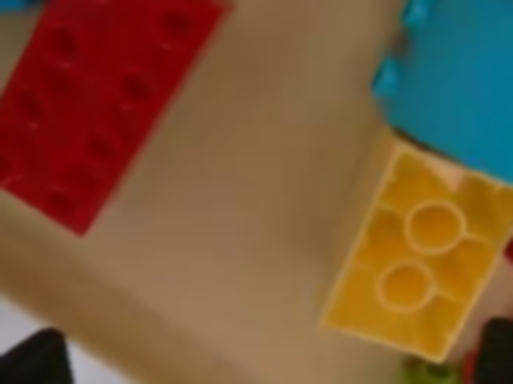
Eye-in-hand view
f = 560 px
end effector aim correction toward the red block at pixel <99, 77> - Left by 3.8 centimetres; up by 3.3 centimetres.
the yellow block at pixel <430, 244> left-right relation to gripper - Right.
